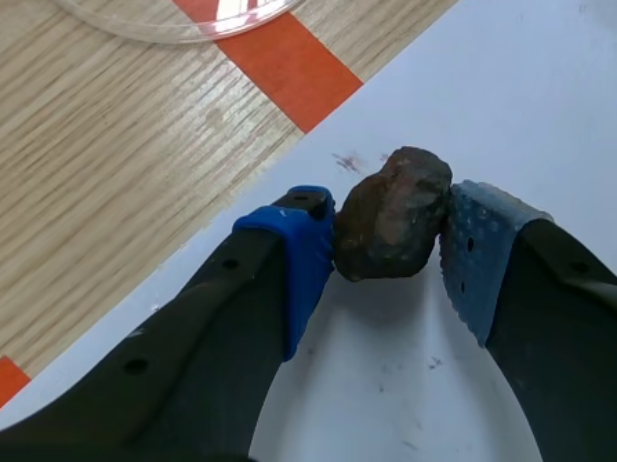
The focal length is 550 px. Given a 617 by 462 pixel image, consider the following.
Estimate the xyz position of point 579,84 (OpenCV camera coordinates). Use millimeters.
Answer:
(69, -38, 133)

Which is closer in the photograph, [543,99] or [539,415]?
[539,415]

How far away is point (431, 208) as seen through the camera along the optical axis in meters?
0.114

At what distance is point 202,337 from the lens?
77mm

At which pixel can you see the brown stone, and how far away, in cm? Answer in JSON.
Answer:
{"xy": [391, 215], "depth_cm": 11.1}

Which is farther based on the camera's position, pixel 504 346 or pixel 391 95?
pixel 391 95

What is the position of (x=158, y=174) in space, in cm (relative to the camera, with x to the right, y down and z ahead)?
(-3.5, -1.3, 12.8)

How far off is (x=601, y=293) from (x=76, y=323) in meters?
0.104

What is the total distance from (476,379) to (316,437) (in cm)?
3.7

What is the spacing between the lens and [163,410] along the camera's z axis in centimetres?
6.8

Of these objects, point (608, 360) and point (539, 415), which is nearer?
point (608, 360)

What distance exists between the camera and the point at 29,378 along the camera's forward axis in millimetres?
119

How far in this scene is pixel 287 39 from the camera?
13.5 cm

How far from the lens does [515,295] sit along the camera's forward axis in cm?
10.2

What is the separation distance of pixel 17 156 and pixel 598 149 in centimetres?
14.0

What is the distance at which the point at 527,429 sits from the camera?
11.6 cm

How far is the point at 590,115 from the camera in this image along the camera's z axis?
132 millimetres

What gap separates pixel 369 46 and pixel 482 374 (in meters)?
0.084
